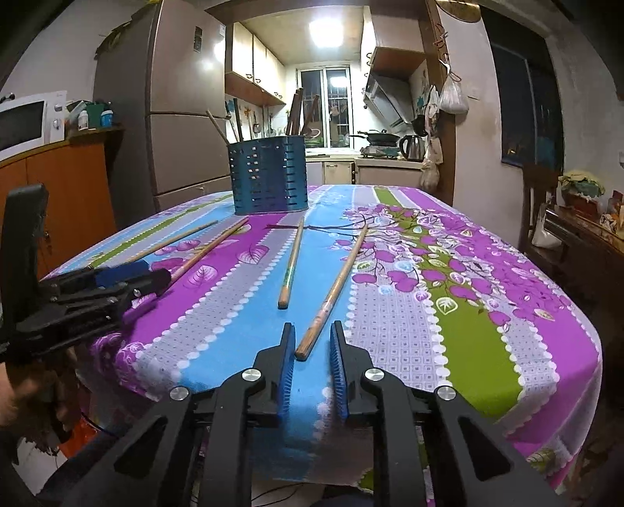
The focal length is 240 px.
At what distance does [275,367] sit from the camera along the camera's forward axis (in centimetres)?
8.4

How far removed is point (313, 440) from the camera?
81mm

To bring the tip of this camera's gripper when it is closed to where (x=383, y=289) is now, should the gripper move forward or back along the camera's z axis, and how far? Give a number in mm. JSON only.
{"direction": "forward", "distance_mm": 48}

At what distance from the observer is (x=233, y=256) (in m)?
0.26

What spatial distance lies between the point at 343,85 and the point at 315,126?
796mm

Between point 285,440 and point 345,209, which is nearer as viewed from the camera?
point 285,440

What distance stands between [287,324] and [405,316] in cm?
7.6

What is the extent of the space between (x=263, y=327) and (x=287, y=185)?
321mm

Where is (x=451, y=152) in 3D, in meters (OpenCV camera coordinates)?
(0.820, -0.659, 1.109)

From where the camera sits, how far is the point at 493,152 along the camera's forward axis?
102.8 centimetres

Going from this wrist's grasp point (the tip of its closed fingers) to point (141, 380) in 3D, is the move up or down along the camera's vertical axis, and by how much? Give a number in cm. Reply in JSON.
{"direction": "down", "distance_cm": 3.4}

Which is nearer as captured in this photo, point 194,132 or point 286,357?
point 286,357

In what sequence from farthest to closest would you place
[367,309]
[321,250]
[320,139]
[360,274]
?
[320,139] → [321,250] → [360,274] → [367,309]

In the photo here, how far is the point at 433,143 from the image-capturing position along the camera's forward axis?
1.18 metres

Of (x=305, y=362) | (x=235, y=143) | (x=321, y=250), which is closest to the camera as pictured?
(x=305, y=362)

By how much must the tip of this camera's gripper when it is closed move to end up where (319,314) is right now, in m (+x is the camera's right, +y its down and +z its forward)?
(0.005, -0.006, 0.020)

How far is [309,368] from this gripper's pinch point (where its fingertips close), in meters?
0.02

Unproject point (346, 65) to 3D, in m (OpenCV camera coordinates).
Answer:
(0.521, -2.912, 2.565)

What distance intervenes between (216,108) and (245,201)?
1.01 meters

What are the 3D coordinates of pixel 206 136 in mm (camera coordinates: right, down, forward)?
(-524, -649, 998)

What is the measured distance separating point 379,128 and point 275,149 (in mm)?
3203

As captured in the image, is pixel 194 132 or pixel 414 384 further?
pixel 194 132

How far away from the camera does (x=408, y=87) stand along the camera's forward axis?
1.64 meters

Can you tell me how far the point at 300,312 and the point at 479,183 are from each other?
1.52 meters

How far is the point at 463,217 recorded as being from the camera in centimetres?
37.3

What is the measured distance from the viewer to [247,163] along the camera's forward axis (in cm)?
39.8

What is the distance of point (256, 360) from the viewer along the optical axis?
0.293ft
